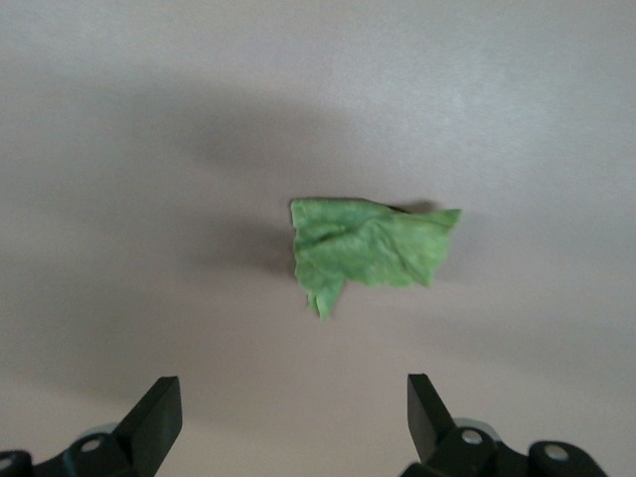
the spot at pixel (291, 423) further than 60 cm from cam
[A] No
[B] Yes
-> [A]
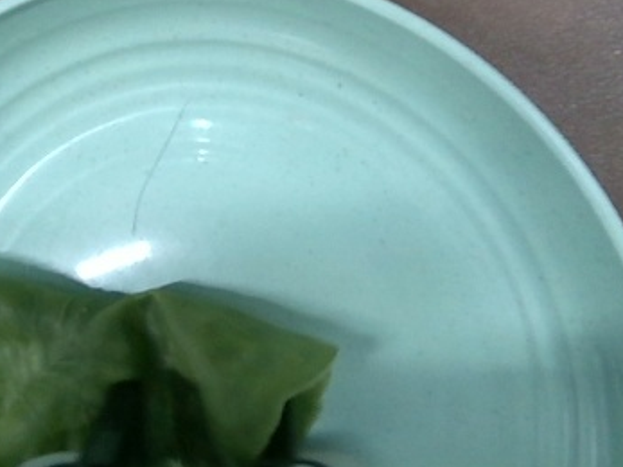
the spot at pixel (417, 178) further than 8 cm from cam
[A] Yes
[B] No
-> [A]
